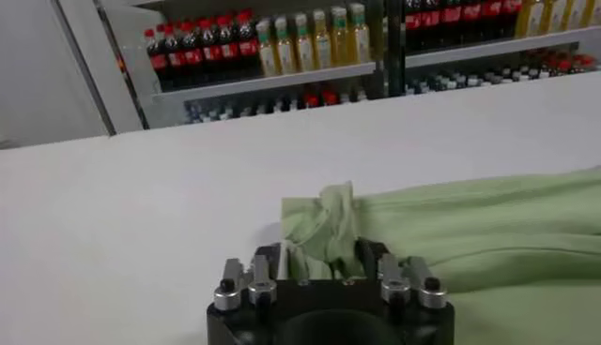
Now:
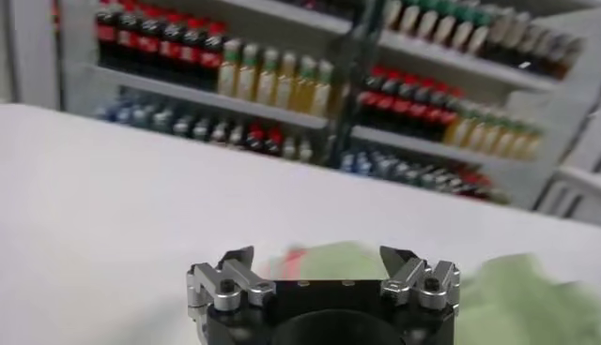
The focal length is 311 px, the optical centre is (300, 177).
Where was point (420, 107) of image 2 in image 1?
[475, 6]
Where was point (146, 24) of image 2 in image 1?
[187, 39]
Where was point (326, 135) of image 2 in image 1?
[380, 81]
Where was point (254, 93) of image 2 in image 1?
[297, 62]
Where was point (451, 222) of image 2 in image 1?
[528, 109]
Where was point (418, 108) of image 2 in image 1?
[473, 8]
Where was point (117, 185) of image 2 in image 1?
[205, 169]
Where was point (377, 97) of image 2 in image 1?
[423, 16]
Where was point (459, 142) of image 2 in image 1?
[537, 27]
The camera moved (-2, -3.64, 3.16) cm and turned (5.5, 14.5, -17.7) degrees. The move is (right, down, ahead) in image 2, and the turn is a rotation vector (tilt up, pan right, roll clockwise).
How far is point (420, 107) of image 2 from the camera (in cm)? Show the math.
In image 1: (475, 6)
Lens distortion: small
Corrected for the turn = (475, 6) rotated by (-5.5, -14.5, 17.7) degrees = (411, 99)
Parallax in x = 411 - 420 = -9 px, too small to triangulate
Depth by eye: about 126.4 cm
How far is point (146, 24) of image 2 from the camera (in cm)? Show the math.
In image 1: (187, 39)
Lens distortion: small
Corrected for the turn = (187, 39) rotated by (-5.5, -14.5, 17.7) degrees = (145, 18)
Parallax in y = 18 - 24 = -6 px, too small to triangulate
Depth by eye: about 106.5 cm
